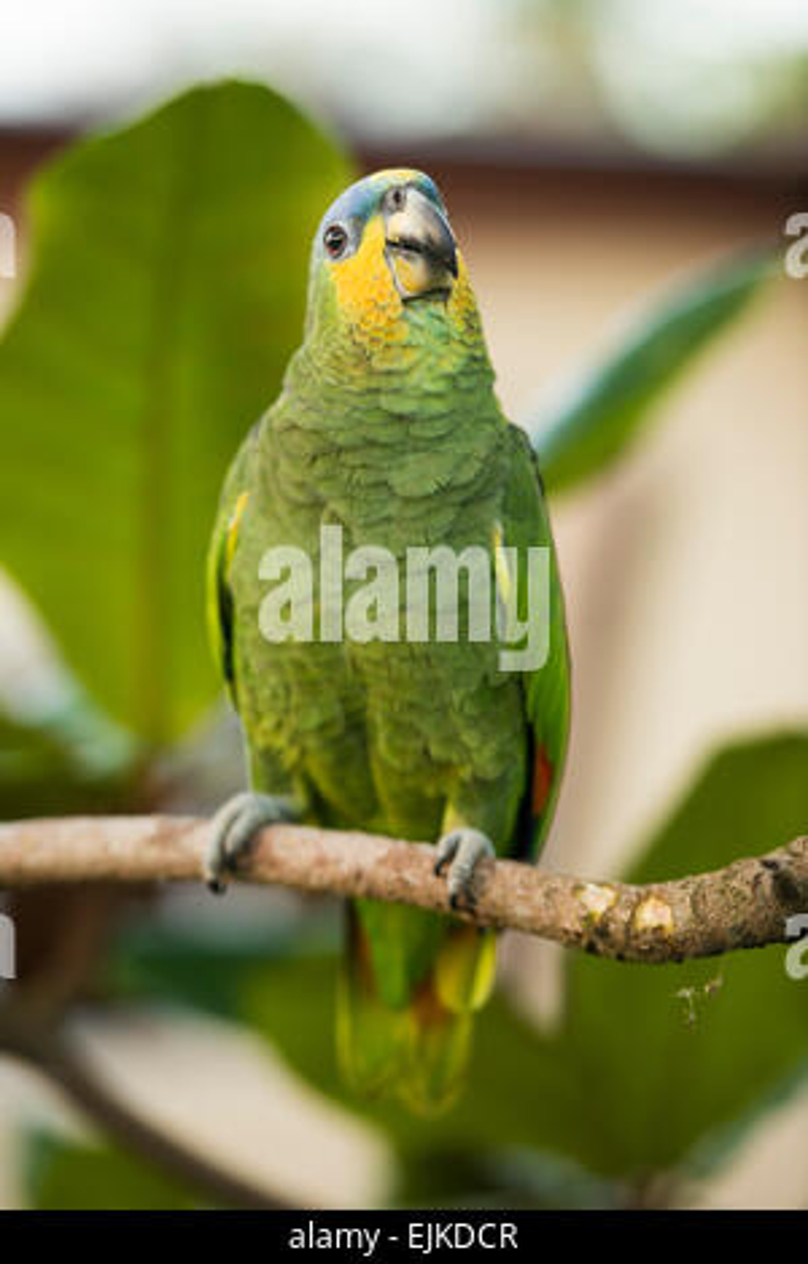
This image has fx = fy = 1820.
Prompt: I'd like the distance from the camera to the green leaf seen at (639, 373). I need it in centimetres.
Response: around 66.2 cm

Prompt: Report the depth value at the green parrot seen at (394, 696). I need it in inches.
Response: around 24.9 in

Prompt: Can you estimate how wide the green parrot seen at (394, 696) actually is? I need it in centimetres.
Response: around 11.9 cm

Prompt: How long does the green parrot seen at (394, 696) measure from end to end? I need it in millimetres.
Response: around 319 mm

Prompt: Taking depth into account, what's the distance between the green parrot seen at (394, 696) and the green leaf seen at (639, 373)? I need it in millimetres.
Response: around 150 mm

